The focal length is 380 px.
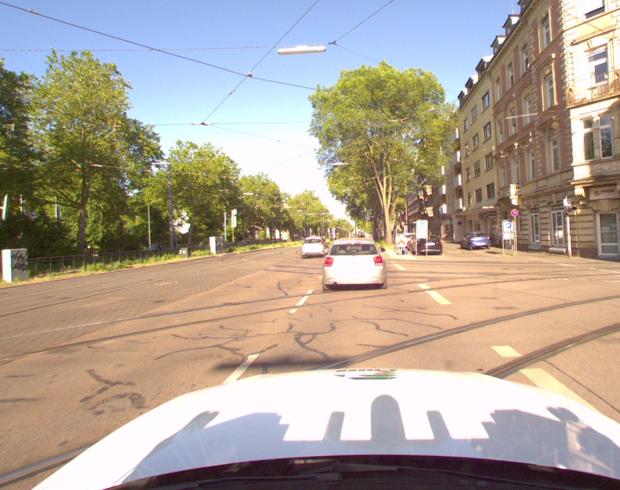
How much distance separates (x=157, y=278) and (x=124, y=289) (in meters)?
3.54

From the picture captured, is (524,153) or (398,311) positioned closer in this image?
(398,311)

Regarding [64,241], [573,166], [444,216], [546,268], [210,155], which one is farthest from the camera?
[210,155]

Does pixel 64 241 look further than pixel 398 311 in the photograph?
Yes

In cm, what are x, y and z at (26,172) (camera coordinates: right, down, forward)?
(-1859, -490, 2785)

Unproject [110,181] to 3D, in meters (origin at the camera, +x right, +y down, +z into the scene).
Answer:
(-19.60, -6.42, 40.72)

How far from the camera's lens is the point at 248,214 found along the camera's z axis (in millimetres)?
77341

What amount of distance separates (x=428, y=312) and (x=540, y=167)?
805 inches

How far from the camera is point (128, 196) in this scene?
44.9 m

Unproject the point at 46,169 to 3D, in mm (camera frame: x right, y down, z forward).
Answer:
(-21527, -6304, 34418)

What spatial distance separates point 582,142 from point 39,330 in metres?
21.8

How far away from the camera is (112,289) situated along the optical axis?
1320 centimetres

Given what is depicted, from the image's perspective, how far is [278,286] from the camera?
11.5 meters

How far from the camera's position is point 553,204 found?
21.0 m

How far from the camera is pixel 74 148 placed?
3934 centimetres

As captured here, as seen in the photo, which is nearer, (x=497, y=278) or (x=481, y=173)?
(x=497, y=278)

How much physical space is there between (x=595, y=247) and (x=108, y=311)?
68.6 ft

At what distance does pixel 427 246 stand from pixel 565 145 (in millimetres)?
10050

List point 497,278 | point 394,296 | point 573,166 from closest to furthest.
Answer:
point 394,296, point 497,278, point 573,166

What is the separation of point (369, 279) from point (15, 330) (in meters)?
6.86

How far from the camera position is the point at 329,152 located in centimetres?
3621

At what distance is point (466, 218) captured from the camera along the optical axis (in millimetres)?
41237

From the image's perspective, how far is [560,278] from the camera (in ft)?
34.0
